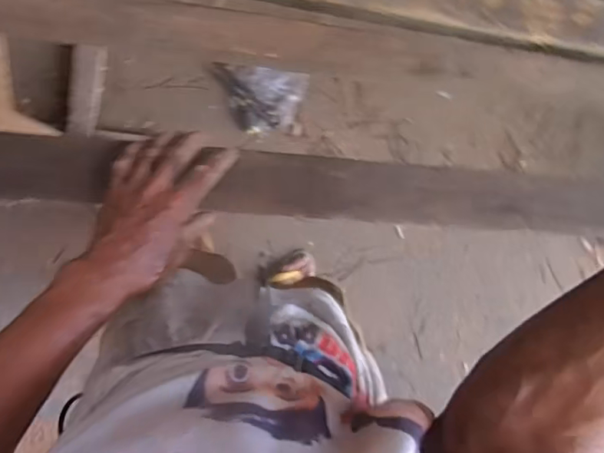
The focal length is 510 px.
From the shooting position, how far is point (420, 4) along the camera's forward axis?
51.4 centimetres

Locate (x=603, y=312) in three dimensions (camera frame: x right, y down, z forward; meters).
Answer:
(0.191, 0.054, 0.326)

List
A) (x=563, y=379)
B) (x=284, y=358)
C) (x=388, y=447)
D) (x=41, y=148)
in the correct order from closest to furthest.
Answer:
(x=388, y=447)
(x=563, y=379)
(x=284, y=358)
(x=41, y=148)

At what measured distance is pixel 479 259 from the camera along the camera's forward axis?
1.414 m

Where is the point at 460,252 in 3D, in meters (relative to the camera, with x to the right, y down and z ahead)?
(0.439, 0.073, 1.409)

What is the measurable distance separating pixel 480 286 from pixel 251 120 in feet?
2.537

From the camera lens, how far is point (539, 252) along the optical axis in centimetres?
139.8

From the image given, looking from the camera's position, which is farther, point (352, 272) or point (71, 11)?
point (352, 272)

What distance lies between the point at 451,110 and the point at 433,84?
84 mm

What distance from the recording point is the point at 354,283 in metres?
1.358

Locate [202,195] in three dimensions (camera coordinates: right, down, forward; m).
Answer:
(-0.093, -0.029, 0.470)

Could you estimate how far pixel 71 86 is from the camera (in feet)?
3.677

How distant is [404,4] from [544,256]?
42.69 inches

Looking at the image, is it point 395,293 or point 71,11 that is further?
point 395,293

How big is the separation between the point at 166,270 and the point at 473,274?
113.4 centimetres

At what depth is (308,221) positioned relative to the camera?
1324 millimetres

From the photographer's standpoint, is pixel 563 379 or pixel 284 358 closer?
pixel 563 379

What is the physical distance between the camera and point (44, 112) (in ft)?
3.978

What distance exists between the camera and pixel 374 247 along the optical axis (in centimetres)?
135.9

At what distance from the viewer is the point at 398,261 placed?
1.379 meters

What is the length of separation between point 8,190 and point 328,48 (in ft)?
1.123

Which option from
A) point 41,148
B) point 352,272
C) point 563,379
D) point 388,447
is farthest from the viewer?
point 352,272

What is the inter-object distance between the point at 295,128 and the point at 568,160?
0.735 meters
